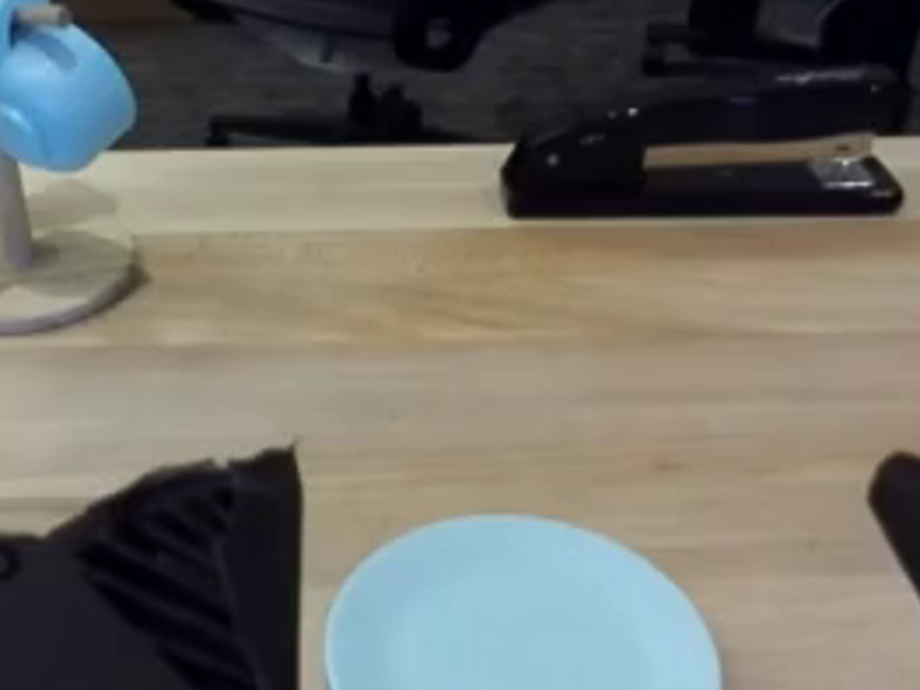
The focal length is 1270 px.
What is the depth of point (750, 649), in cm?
38.5
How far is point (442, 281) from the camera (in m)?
0.556
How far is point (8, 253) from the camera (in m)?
0.552
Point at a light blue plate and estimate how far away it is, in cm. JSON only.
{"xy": [526, 674], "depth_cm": 37.2}
